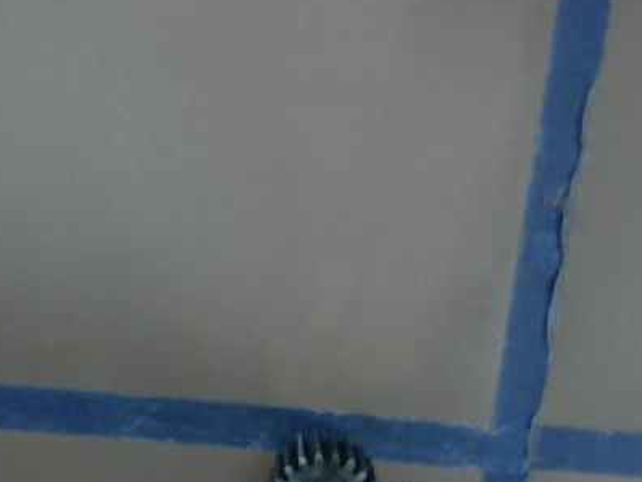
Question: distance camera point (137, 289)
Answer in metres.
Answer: 0.147 m

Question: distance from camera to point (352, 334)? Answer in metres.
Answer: 0.153 m

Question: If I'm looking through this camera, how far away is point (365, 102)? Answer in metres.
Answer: 0.144 m

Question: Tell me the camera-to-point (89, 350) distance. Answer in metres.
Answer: 0.149 m

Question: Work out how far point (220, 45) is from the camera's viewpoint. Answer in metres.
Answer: 0.140 m

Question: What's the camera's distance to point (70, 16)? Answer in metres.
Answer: 0.137 m

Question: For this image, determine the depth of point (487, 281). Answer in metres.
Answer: 0.153 m

